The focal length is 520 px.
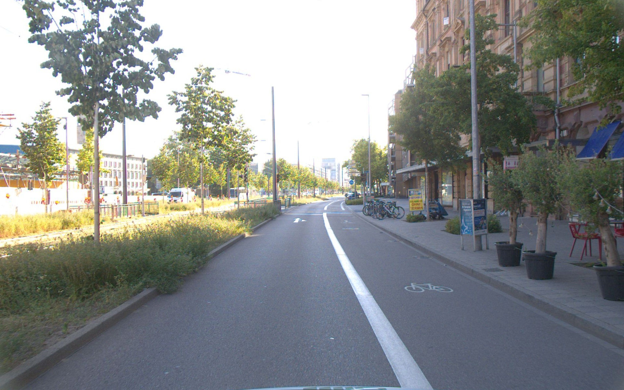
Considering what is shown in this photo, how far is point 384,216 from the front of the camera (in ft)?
99.2

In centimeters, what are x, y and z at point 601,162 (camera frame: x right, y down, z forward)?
(392, -38, 724)

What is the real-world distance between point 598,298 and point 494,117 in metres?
12.9

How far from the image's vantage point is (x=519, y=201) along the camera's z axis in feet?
34.6

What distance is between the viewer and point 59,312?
21.1 ft

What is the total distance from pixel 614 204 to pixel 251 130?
77.7 ft

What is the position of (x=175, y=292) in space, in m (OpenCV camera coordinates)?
(-2.17, 1.46, 8.02)

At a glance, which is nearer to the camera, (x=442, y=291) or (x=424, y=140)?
(x=442, y=291)

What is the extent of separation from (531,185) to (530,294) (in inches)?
84.5

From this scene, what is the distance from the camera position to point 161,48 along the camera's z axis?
922cm

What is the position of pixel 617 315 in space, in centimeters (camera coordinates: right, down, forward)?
(351, 138, 614)

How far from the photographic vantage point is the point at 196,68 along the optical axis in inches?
740

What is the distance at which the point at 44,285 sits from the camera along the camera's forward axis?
717cm

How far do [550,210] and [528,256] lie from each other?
1.15 metres

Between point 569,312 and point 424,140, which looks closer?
point 569,312

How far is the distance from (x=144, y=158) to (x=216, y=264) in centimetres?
3185

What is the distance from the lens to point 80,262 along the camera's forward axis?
7.42 metres

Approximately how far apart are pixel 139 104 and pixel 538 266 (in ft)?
24.1

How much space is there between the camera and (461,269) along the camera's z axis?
11053 millimetres

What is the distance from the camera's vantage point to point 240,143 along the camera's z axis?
93.3 ft

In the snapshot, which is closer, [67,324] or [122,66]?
[67,324]

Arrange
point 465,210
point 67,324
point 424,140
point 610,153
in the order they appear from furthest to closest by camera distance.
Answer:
point 424,140
point 465,210
point 610,153
point 67,324

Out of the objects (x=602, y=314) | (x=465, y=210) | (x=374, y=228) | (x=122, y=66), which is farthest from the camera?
(x=374, y=228)
